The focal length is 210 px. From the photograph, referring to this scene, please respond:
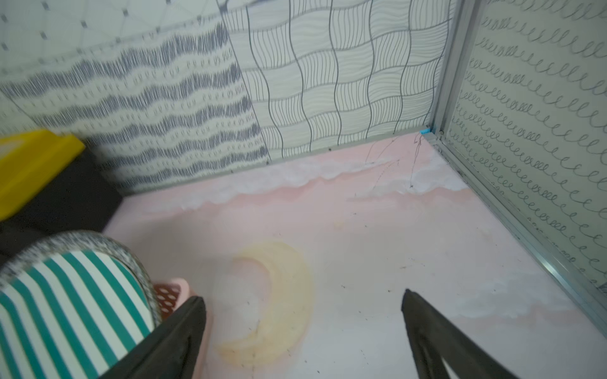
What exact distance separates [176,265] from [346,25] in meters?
0.49

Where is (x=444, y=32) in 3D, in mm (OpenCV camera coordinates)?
(276, -275, 406)

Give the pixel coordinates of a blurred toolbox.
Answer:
[35, 157]

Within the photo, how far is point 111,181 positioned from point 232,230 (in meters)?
0.37

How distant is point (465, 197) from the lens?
0.35 metres

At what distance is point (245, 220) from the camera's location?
38.6cm

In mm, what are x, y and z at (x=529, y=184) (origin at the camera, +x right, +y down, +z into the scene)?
(325, -2, 301)

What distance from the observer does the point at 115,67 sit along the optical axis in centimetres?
37.4

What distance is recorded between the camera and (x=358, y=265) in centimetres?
29.5

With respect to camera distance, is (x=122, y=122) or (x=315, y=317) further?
(x=122, y=122)

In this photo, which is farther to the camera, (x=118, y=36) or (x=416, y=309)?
(x=118, y=36)

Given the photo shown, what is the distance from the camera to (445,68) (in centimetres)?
42.8

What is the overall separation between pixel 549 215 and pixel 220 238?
478 millimetres

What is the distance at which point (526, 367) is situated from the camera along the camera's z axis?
0.664 ft

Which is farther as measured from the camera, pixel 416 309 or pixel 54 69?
pixel 54 69

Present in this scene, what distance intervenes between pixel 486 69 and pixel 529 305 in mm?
322

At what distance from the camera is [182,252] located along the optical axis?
1.179 feet

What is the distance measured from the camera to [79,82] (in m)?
0.38
